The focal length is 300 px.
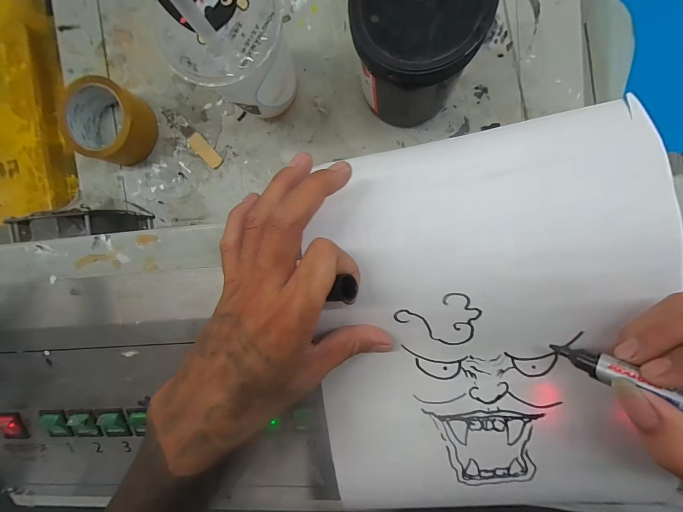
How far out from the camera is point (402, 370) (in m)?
0.23

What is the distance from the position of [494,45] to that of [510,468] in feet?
1.44

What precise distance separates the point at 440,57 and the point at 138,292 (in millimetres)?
309

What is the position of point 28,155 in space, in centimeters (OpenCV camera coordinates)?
(-59.1, -18.9, 57.3)

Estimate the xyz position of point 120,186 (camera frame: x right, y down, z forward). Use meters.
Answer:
(-0.320, -0.101, 0.439)

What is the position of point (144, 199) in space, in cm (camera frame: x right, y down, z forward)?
(-28.3, -8.1, 43.5)

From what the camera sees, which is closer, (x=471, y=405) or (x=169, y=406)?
(x=169, y=406)

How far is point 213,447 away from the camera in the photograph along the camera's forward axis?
17.3 centimetres

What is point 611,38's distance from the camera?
468mm

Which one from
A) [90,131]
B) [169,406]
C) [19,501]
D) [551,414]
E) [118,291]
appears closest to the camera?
[169,406]

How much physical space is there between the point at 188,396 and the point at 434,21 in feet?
1.06

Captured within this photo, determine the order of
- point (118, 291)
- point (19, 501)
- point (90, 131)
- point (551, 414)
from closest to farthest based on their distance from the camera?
point (551, 414) → point (118, 291) → point (19, 501) → point (90, 131)

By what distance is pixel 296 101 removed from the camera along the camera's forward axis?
15.72 inches

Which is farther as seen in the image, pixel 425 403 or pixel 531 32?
pixel 531 32

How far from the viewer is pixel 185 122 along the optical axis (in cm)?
42.0

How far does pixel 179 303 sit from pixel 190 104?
1.039ft

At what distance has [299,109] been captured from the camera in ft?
1.31

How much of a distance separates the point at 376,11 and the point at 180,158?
1.032 feet

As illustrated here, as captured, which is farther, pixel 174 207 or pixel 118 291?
pixel 174 207

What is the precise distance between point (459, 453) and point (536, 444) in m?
0.06

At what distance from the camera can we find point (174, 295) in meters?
0.24

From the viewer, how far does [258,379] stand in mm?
168

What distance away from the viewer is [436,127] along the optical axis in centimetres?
38.2
